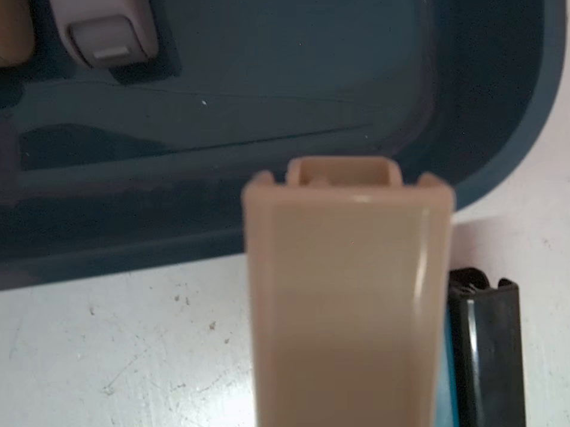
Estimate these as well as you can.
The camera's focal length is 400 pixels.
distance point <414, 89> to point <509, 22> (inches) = 1.8
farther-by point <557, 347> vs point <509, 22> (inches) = 1.6
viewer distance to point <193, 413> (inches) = 7.6
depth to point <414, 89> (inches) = 7.1
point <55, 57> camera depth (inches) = 7.1
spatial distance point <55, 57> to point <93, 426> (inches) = 6.0
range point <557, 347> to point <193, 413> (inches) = 7.2
